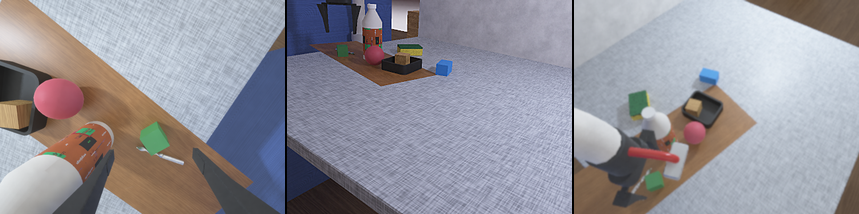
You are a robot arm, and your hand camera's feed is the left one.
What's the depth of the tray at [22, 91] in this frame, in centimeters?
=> 22.6 centimeters
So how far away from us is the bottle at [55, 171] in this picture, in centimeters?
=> 10.6 centimeters
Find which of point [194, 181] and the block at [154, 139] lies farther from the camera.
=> Point [194, 181]
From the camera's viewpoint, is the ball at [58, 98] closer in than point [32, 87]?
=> Yes
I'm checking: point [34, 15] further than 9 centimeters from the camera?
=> Yes
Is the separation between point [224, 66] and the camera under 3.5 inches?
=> No
